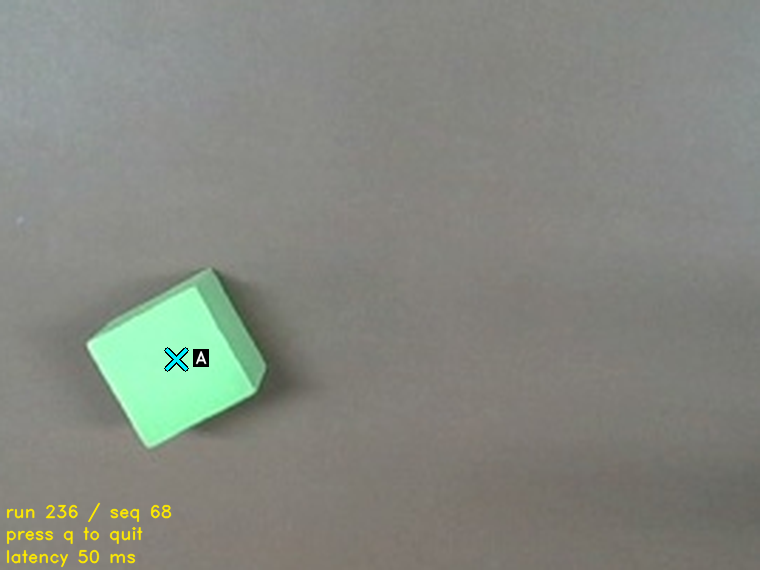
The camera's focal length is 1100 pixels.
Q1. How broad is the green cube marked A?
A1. 7.3 cm

